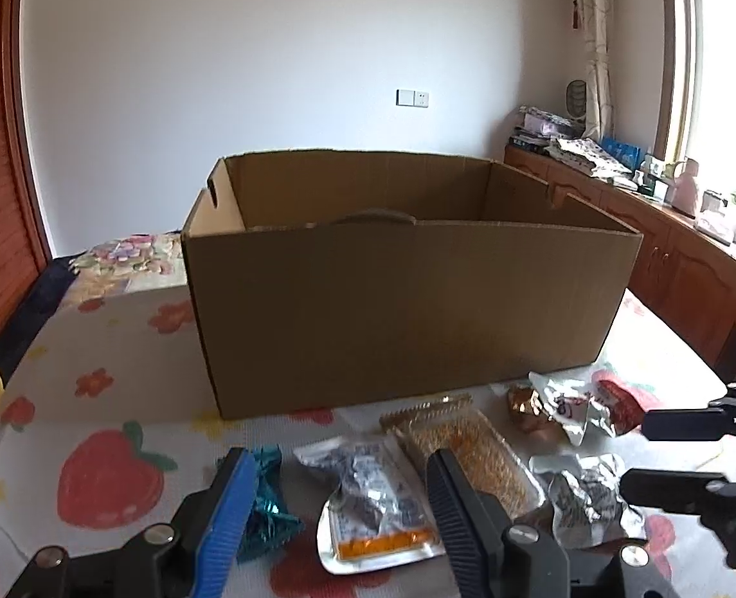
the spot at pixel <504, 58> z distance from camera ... 1.78 m
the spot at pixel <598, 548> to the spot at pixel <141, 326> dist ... 0.38 m
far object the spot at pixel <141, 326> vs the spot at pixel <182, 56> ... The spot at pixel <182, 56>
